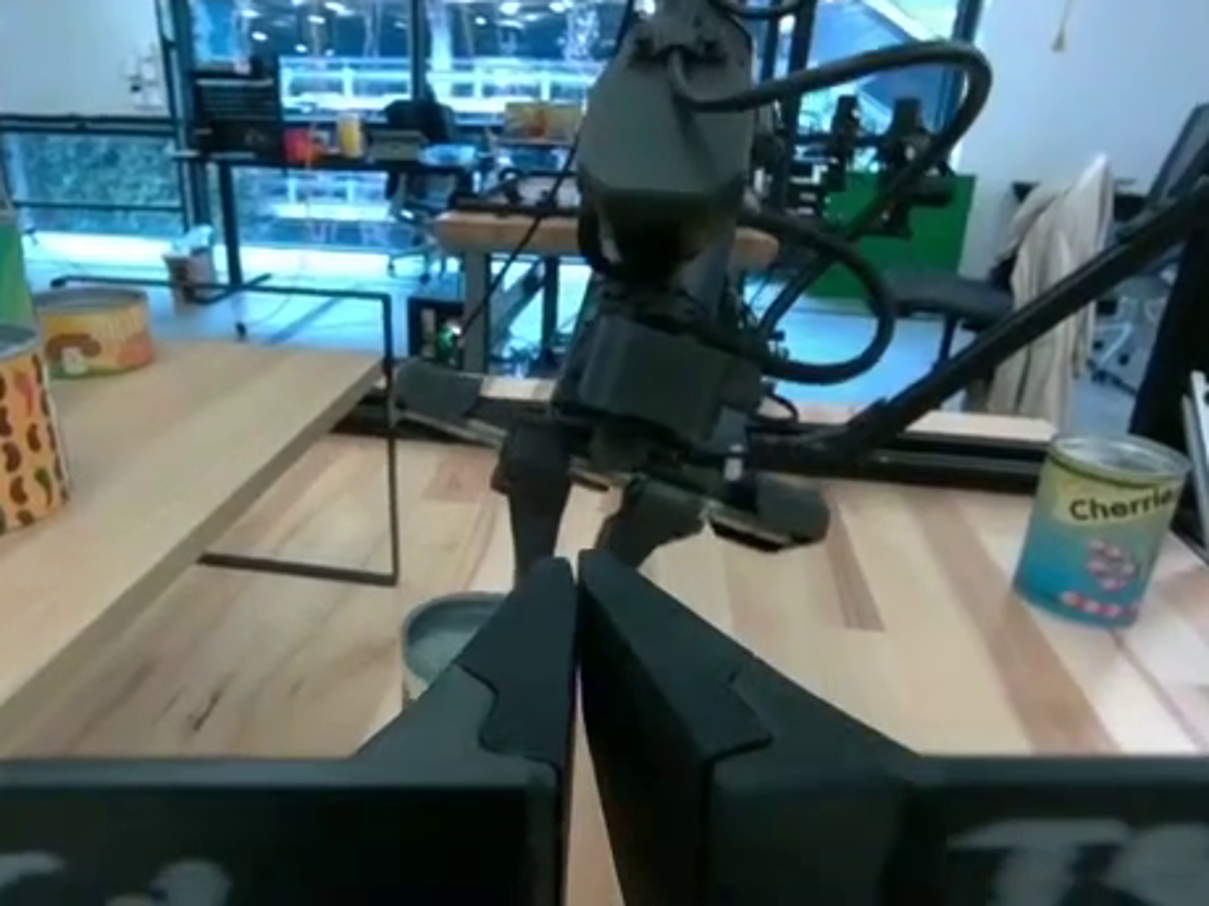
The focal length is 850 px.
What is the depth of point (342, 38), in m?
4.069
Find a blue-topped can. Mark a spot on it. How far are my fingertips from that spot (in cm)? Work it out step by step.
Where the fingertips would meet: pixel (571, 590), depth ≈ 11.0 cm
Blue-topped can: pixel (1110, 481), depth ≈ 46.1 cm
Forward = object depth − fingertip depth = 46.1 − 11.0 = 35.1 cm
Right of the fingertips ≈ 32.8 cm
Down from the fingertips ≈ 0.3 cm
Straight-line distance = √(forward² + right² + down²) = √(35.1² + 32.8² + 0.3²) = 48.0 cm
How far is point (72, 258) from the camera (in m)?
4.612
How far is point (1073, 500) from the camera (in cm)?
47.6
